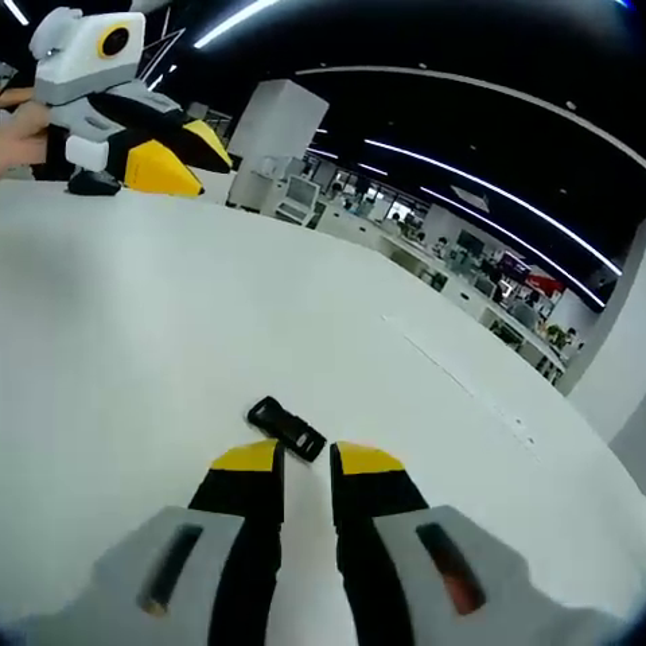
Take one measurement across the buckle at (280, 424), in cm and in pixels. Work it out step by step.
Actual size: about 4.5 cm
Edge pixels: (254, 405), (320, 453)
Size in pixels = sqrt((320 - 254)^2 + (453 - 405)^2) = 82 px
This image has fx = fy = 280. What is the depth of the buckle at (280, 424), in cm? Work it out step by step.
Distance from the camera = focal length * actual size / size in pixels = 280 * 4.5 / 82 = 15.4 cm
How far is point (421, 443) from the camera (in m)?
0.197
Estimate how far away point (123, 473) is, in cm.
8.8
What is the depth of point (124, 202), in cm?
36.5
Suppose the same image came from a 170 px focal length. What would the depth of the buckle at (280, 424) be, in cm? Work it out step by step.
Distance from the camera = focal length * actual size / size in pixels = 170 * 4.5 / 82 = 9.3 cm
